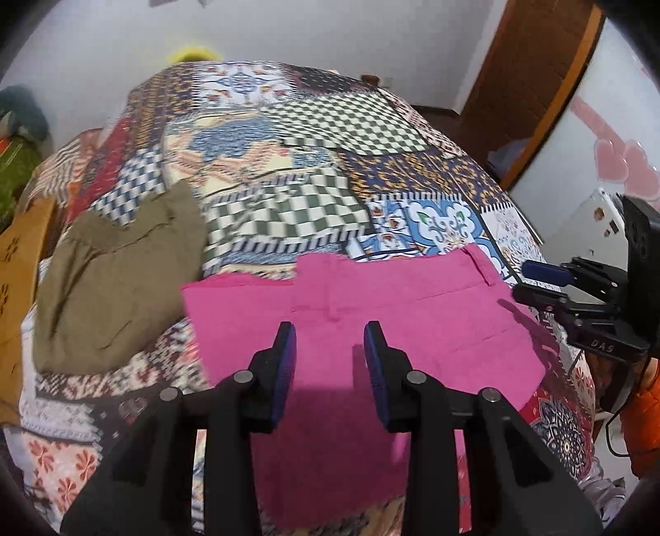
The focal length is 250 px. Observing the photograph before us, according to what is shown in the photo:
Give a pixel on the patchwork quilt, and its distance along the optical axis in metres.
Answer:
(288,219), 0.241 metres

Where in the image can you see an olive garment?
(111,280)

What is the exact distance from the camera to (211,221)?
0.251 m

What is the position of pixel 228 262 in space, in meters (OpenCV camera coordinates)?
(-0.080, -0.003, 0.187)

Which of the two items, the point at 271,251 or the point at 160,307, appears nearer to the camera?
the point at 160,307

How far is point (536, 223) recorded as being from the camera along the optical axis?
1.049 metres

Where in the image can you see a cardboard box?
(20, 264)

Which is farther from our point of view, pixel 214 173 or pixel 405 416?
pixel 214 173

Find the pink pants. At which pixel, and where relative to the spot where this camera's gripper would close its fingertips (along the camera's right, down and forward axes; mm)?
[391, 313], offset (41, -2, 34)

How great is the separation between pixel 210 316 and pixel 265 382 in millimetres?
95

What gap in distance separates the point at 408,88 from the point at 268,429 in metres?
2.110

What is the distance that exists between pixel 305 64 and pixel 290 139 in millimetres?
1280

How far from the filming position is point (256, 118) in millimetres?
340

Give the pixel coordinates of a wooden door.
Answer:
(531, 83)

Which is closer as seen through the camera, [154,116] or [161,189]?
[161,189]

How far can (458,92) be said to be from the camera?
166.7 cm

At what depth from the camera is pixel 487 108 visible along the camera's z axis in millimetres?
1493

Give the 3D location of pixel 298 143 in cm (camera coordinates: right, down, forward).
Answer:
(-4.4, -16.4, 30.9)

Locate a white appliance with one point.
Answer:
[593,223]

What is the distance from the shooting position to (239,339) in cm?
14.1

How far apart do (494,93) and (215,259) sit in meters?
2.284

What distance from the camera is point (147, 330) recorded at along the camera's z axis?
0.160 metres

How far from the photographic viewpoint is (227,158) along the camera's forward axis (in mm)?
281
